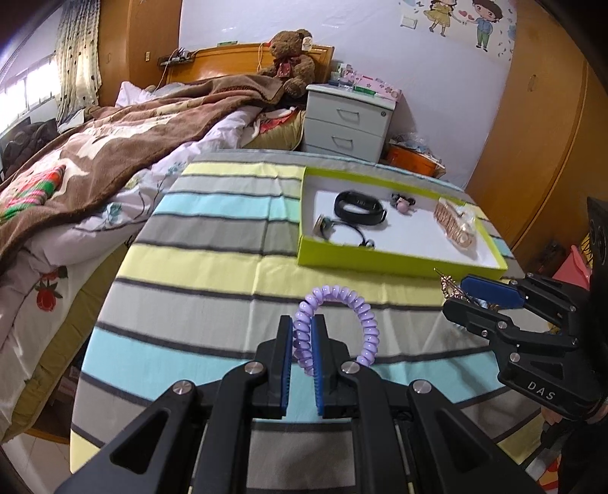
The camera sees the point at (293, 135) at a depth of 96.2 centimeters.
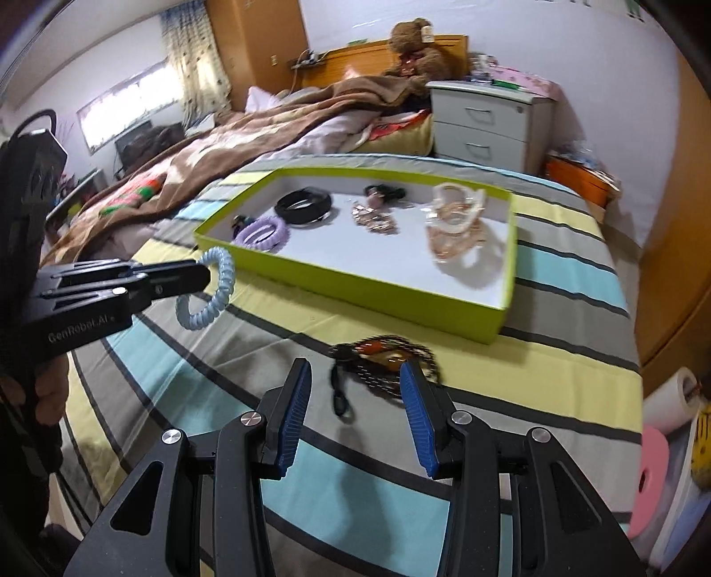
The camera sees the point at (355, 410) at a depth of 13.8 centimeters.
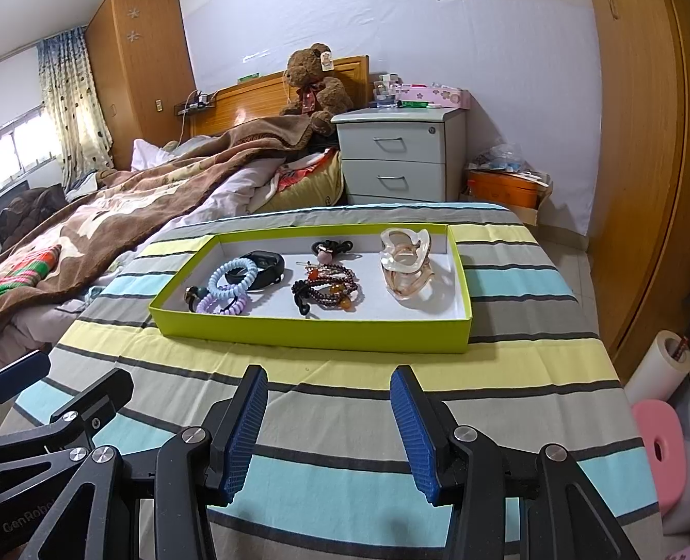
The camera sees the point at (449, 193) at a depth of 104.2 centimeters.
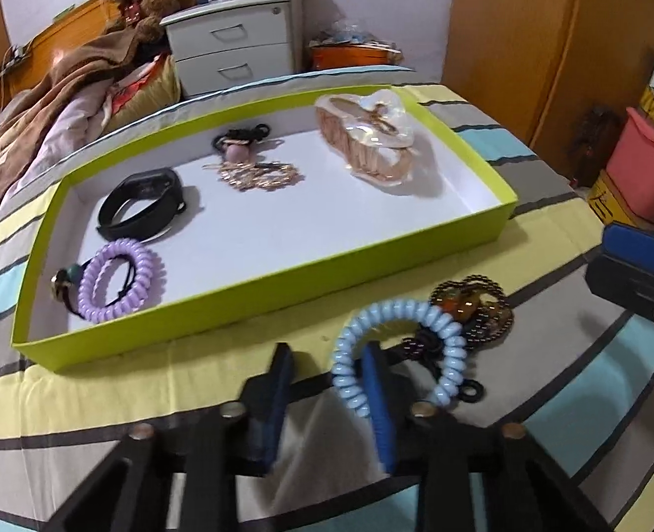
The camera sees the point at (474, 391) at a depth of 11.3 centimeters.
